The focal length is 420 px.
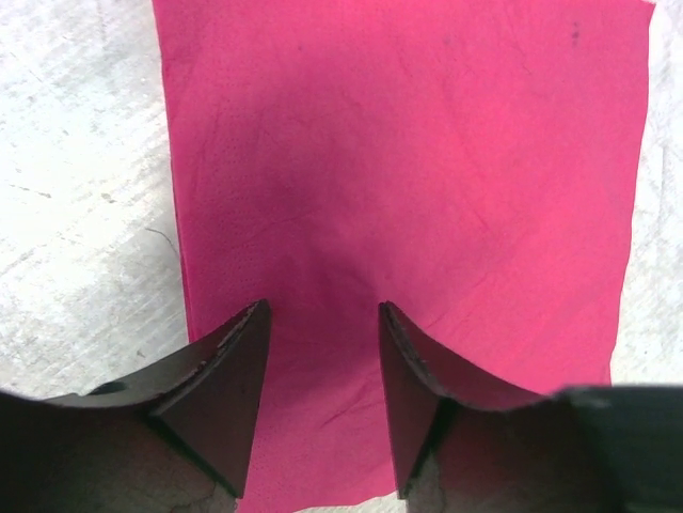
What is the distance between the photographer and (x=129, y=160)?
131 mm

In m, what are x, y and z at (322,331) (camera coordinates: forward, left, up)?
(0.161, 0.006, -0.027)

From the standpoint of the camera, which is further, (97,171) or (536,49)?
(536,49)

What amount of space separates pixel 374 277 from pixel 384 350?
3.4cm

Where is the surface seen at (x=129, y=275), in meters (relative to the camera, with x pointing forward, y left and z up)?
(0.137, 0.069, -0.005)

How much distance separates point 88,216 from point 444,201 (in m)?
0.126

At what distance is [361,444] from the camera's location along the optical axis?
176 millimetres

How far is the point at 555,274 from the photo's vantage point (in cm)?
19.0

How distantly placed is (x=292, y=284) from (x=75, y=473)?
0.356 feet

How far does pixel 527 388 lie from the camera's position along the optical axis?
19.7cm

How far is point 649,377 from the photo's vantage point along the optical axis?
8.85 inches

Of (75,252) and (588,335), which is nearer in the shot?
(75,252)

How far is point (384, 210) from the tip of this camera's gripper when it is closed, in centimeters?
4.4

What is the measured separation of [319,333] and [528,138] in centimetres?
11.7

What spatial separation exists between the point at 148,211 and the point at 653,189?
0.730ft

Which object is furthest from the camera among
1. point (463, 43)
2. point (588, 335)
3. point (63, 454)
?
point (588, 335)

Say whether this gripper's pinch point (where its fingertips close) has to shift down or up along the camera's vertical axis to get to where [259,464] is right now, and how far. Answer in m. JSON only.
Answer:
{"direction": "down", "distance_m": 0.063}

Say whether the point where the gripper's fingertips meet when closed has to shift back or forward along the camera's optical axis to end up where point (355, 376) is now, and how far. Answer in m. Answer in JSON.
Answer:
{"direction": "forward", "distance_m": 0.019}

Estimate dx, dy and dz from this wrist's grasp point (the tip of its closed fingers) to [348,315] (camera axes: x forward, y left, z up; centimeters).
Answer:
(1.3, -0.9, -0.4)

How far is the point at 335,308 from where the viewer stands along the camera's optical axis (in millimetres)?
160

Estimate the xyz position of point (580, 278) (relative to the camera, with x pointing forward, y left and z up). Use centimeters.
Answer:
(19.5, -11.3, -0.8)

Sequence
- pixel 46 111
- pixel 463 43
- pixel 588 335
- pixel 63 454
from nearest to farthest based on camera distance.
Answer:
pixel 63 454, pixel 46 111, pixel 463 43, pixel 588 335

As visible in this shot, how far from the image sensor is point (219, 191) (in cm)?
14.0

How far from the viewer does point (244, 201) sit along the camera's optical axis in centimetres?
14.3

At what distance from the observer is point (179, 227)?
0.138 m

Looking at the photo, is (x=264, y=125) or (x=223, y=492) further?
(x=264, y=125)

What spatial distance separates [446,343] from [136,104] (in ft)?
0.478
